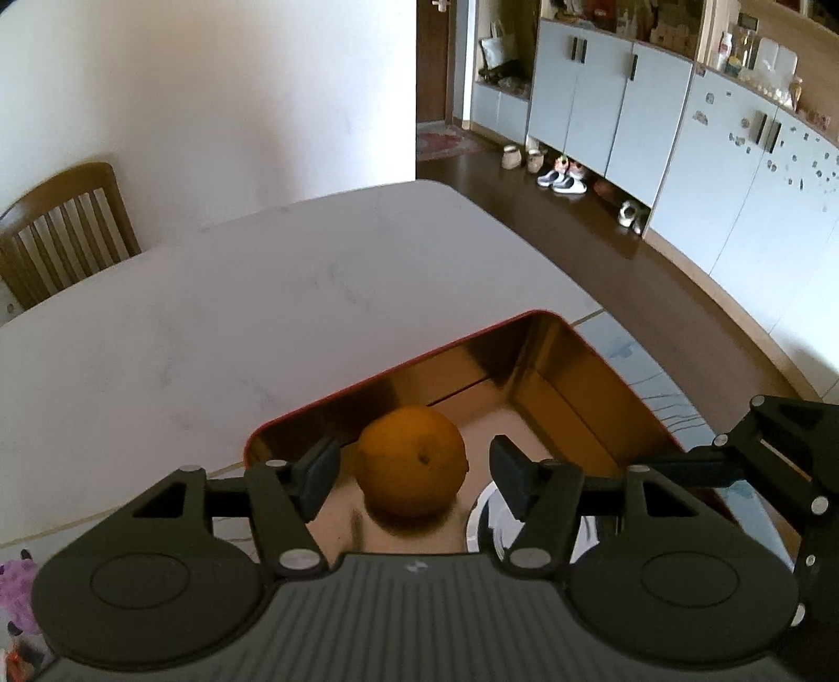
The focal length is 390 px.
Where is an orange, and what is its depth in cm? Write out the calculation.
Location: (412, 462)
Edge pixels: (356, 480), (465, 448)
Span in the image = √((465 - 356)² + (480 - 448)²) = 114 px
Actual span ≈ 5.2 cm
Depth = focal length × actual span / span in the image = 390 × 5.2 / 114 = 17.8 cm
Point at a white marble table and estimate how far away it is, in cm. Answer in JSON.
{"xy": [236, 326], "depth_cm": 29.1}
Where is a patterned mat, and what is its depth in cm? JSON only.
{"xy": [660, 388], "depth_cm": 25.5}
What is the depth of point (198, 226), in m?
0.948
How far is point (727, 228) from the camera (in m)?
1.240
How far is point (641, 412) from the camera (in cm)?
17.6
